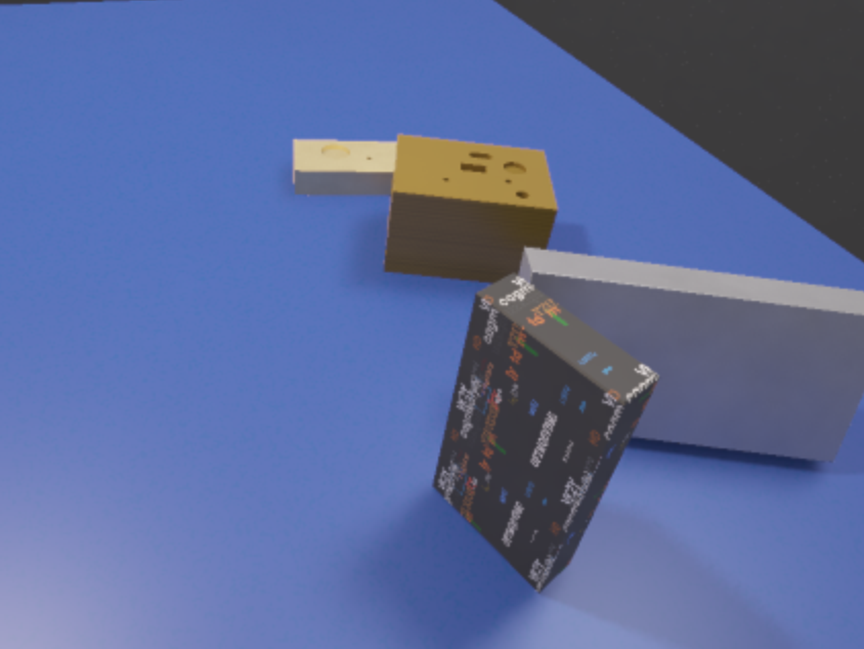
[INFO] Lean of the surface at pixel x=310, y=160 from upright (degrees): 88
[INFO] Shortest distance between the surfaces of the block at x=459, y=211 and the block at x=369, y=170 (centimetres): 2
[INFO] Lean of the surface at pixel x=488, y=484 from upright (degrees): 0
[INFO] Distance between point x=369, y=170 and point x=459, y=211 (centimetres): 11
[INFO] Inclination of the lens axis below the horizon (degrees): 42
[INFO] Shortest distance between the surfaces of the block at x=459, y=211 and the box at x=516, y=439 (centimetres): 14
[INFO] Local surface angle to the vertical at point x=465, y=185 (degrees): 90
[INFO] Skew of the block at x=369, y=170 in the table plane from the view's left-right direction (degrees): 10
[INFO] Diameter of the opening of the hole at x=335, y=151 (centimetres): 2
